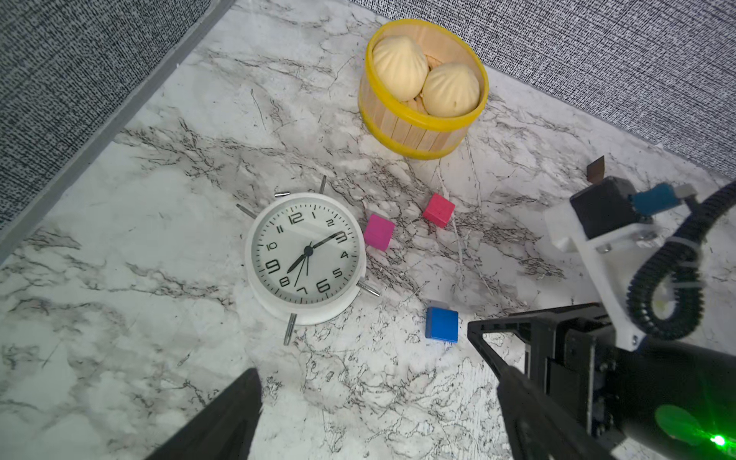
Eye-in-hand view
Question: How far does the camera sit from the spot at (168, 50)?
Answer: I'd say 15.0 in.

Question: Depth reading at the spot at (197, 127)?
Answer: Somewhere near 11.7 in.

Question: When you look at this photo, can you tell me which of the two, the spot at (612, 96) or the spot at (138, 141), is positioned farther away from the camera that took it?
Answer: The spot at (612, 96) sits farther back.

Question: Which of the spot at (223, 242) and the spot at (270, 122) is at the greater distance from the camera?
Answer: the spot at (270, 122)

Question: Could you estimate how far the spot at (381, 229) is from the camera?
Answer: Depth: 11.3 in.

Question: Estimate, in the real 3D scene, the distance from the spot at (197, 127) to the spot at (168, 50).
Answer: It's about 7.6 in.

